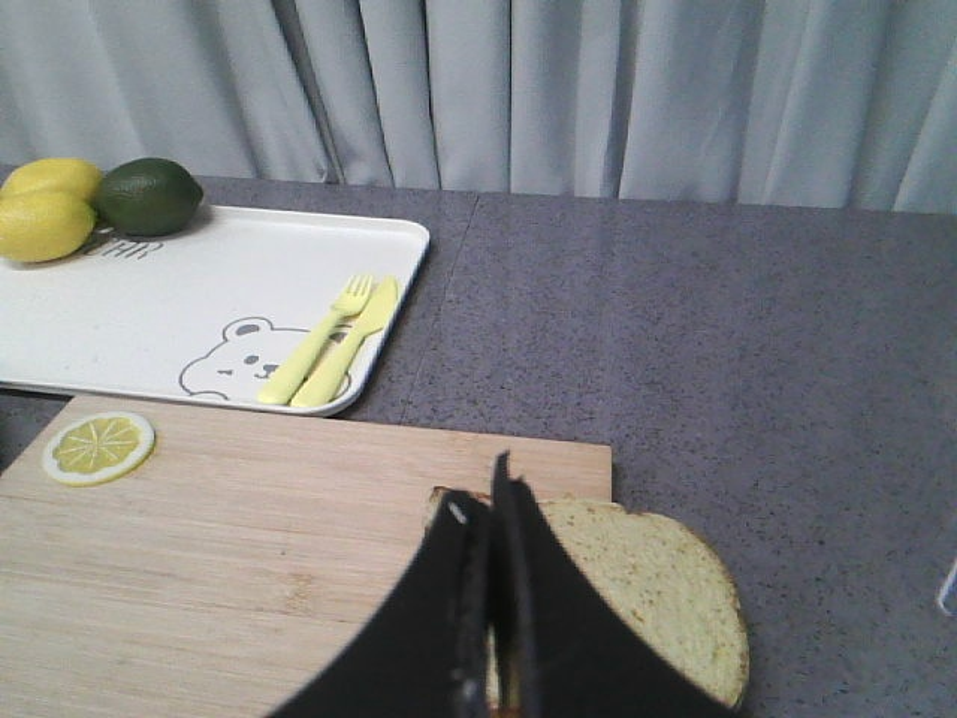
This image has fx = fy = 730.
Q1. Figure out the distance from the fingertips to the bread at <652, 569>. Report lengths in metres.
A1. 0.240 m, roughly.

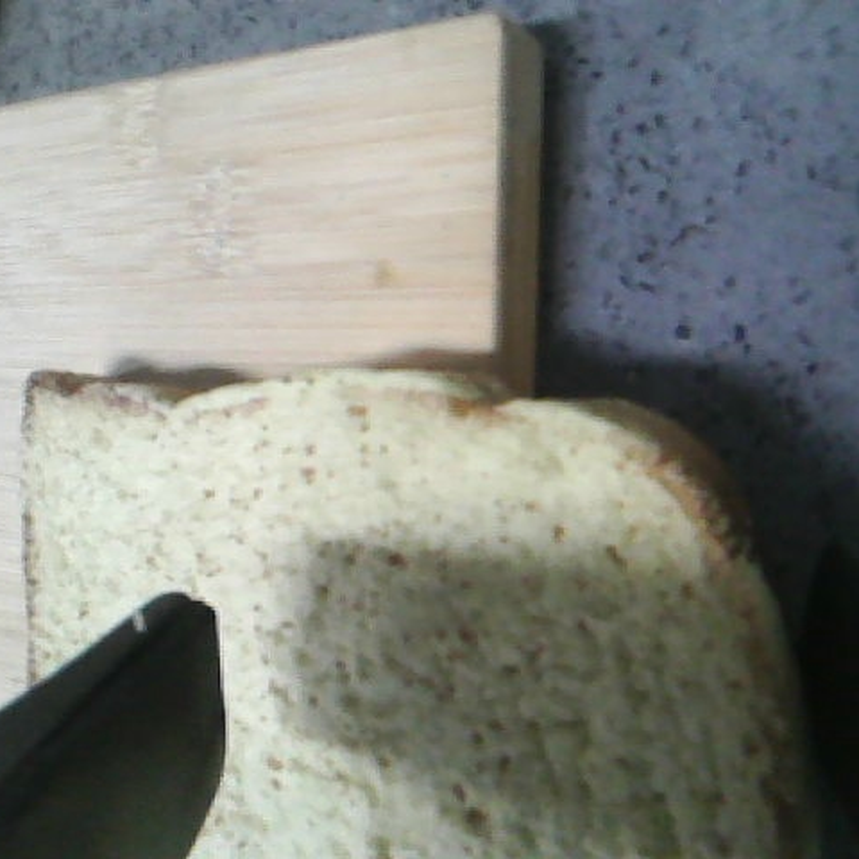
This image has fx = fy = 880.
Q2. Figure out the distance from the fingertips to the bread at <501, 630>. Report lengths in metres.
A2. 0.003 m, roughly.

